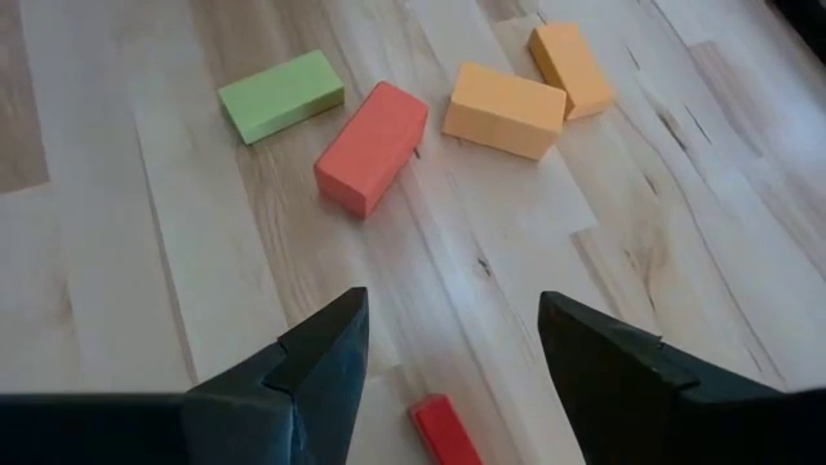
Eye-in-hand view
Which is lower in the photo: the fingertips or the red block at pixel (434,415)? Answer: the red block at pixel (434,415)
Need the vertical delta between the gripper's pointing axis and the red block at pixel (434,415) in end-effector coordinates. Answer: 2.7in down
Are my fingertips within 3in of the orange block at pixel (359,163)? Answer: no
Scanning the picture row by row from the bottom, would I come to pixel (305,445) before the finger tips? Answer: yes
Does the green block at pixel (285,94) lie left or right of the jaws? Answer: left
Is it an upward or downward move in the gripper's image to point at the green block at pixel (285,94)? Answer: up
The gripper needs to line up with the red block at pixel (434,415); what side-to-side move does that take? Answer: 0.2in left
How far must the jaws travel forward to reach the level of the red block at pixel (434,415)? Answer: approx. 1.4in
